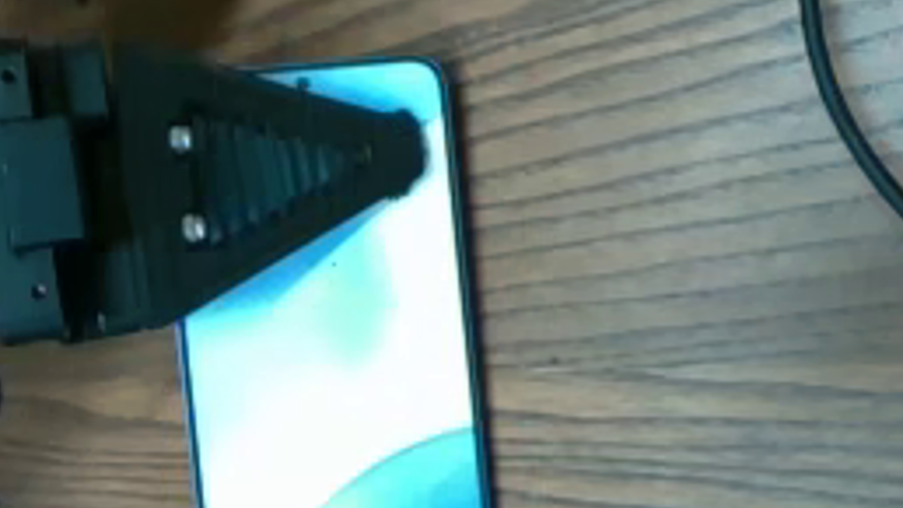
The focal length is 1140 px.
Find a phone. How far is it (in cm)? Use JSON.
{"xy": [330, 394], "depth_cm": 31.8}
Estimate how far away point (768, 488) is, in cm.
28.8
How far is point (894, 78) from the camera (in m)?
0.276
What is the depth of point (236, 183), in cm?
28.1
